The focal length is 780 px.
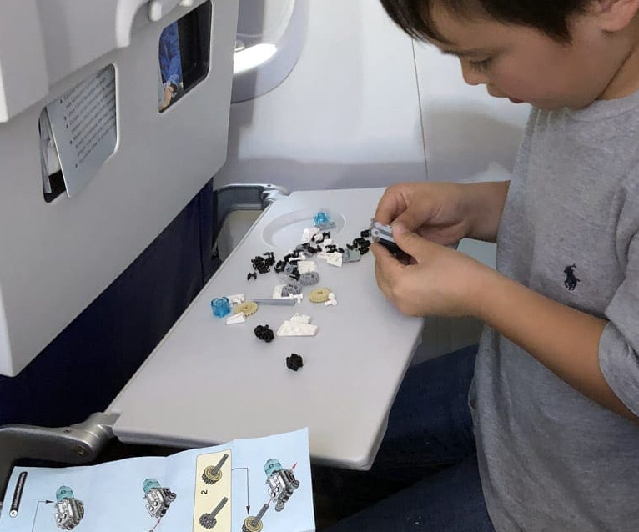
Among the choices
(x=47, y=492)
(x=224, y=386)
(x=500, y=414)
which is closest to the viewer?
(x=47, y=492)

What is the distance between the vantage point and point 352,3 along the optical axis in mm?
996

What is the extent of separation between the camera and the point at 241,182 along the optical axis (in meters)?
1.16

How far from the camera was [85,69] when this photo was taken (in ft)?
1.89

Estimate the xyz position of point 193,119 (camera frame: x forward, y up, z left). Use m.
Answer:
(0.84, 0.16, 0.13)

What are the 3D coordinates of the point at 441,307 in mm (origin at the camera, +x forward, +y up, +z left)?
(677, -36, -105)

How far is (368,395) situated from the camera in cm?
62

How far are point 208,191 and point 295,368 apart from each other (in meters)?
0.42

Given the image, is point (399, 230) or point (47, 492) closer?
point (47, 492)

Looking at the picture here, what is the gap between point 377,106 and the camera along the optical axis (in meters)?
1.06

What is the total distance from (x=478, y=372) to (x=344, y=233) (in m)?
0.21

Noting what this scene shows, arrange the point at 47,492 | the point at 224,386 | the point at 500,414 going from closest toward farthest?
1. the point at 47,492
2. the point at 224,386
3. the point at 500,414

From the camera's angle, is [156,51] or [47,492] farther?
[156,51]

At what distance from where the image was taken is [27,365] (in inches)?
26.3

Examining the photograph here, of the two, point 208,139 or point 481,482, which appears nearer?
point 481,482

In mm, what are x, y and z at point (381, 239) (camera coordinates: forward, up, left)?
(763, 26, -60)

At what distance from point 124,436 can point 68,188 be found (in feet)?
0.65

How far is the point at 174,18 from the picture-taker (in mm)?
715

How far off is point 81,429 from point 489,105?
678mm

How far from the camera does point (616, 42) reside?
1.88 ft

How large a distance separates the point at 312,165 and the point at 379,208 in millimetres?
313

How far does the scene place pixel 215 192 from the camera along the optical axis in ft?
3.45

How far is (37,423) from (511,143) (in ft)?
2.27
